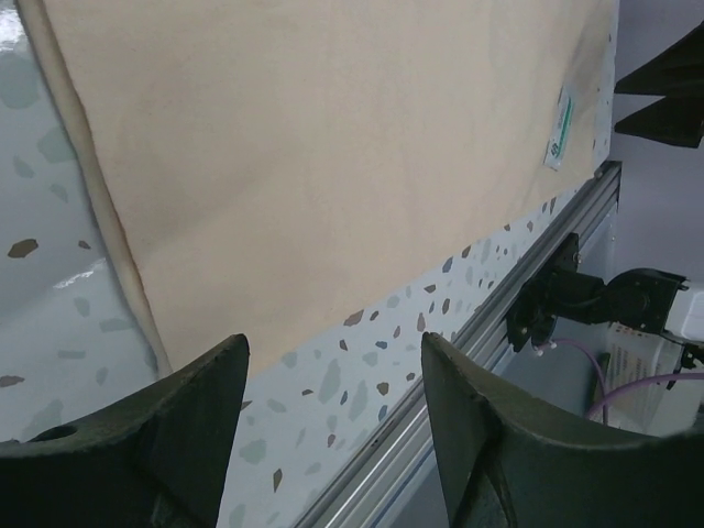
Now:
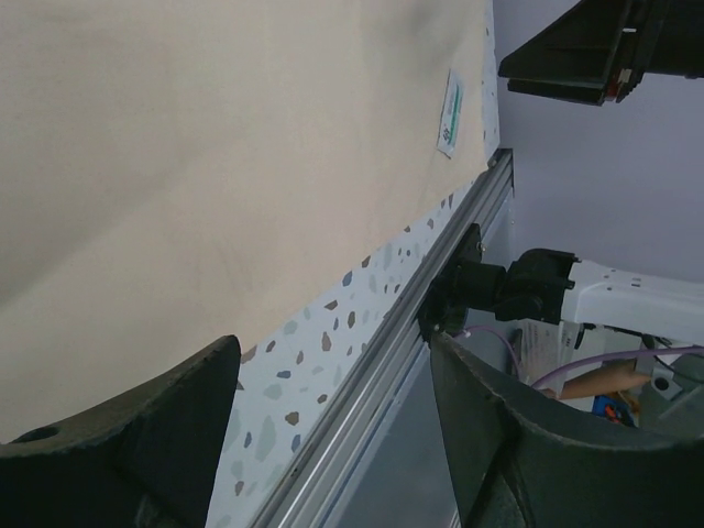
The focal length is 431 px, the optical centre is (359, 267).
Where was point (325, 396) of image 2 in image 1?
[413, 375]
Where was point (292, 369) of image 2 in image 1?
[388, 341]
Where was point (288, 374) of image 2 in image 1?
[385, 345]
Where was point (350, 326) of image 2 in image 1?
[444, 312]
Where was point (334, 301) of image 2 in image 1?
[433, 285]
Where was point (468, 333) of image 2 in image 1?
[553, 345]
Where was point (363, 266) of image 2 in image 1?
[463, 256]
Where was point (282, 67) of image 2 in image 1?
[417, 59]
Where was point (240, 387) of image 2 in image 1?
[344, 347]
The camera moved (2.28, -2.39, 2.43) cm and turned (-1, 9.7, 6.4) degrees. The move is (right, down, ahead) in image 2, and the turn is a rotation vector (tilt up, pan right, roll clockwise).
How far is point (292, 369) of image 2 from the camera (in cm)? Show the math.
Same point in image 1: (388, 341)
Lens distortion: small
Corrected for the turn = (388, 341) rotated by (1, -9.7, -6.4) degrees = (323, 334)
Disparity in y = 334 − 369 = -35 px
Pixels from centre = 334 − 267 = 67 px
Depth = (focal length × move down − pixels from centre × move ahead) / disparity = (431 × (-2.39) − 67 × 2.43) / (-35) = (-1030.09 − 162.81) / (-35) = -1192.9 / (-35) = 34.1 cm
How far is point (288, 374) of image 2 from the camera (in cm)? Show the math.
Same point in image 1: (385, 345)
Lens distortion: small
Corrected for the turn = (385, 345) rotated by (1, -9.7, -6.4) degrees = (320, 338)
Disparity in y = 338 − 374 = -36 px
Pixels from centre = 338 − 267 = 71 px
Depth = (focal length × move down − pixels from centre × move ahead) / disparity = (431 × (-2.39) − 71 × 2.43) / (-36) = (-1030.09 − 172.53) / (-36) = -1202.62 / (-36) = 33.4 cm
